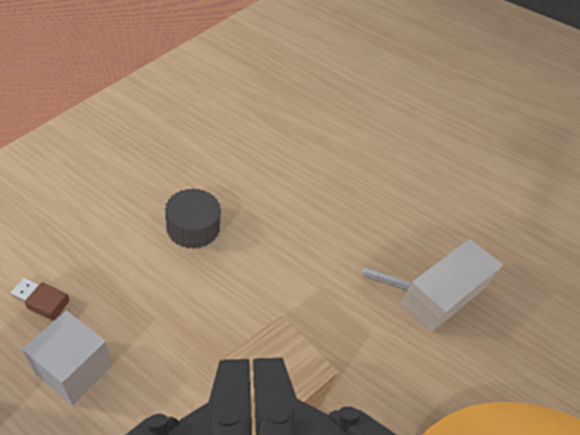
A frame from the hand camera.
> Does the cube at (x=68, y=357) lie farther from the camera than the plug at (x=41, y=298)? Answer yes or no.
no
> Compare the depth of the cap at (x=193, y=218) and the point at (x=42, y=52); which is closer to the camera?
the cap at (x=193, y=218)
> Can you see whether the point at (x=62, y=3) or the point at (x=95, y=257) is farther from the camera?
the point at (x=62, y=3)
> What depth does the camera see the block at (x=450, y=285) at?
about 32.4 centimeters
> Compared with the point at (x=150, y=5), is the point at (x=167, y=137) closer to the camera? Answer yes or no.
yes
